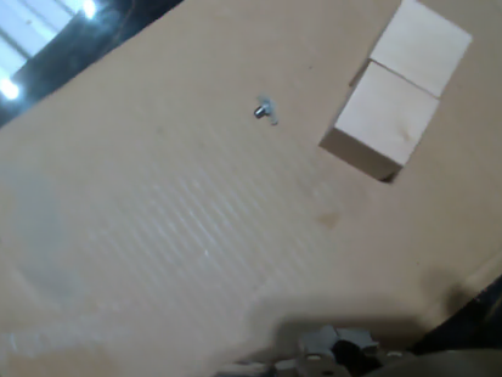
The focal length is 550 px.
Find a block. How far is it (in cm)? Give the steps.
Location: (421, 46)
Edges: (387, 26), (456, 66)
Apparent size = √((456 − 387)² + (66 − 26)²) = 80 px
True size ≈ 5.0 cm
Depth = focal length × true size ÷ apparent size = 550 × 5.0 ÷ 80 = 34.4 cm
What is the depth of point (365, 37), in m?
0.399
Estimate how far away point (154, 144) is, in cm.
38.5
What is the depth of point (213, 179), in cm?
38.5
